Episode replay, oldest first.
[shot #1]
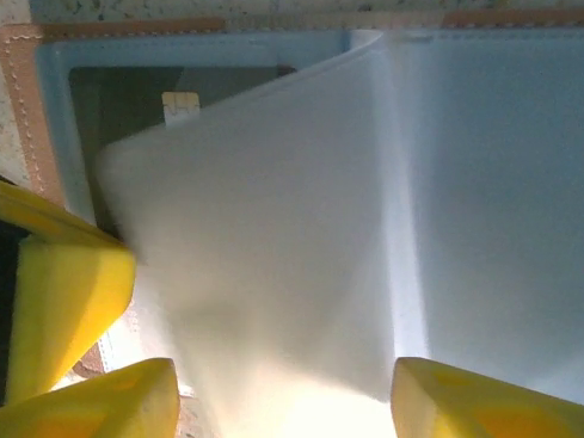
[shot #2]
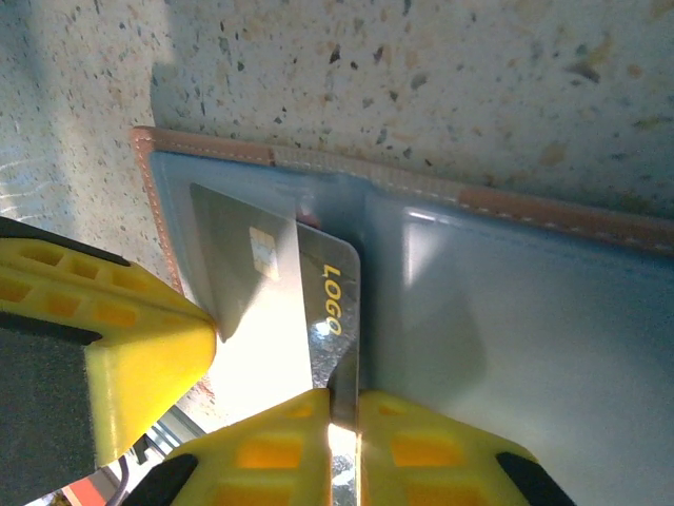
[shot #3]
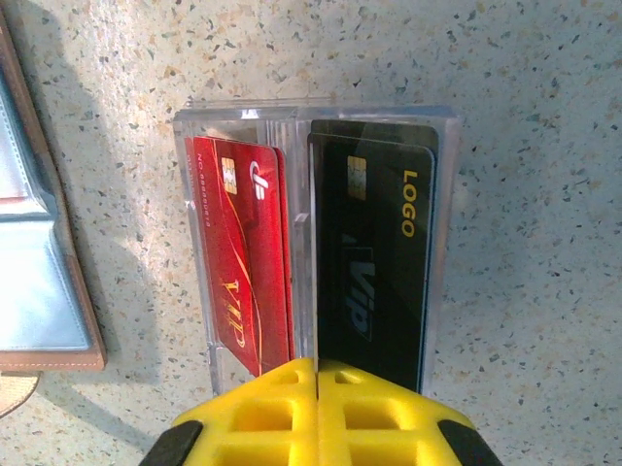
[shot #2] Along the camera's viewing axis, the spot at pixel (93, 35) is 4.8 inches out.
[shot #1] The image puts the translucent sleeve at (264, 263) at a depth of 4.5 inches.
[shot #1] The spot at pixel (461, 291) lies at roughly 4.2 inches from the camera.
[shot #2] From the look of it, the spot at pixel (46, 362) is 3.4 inches from the camera.
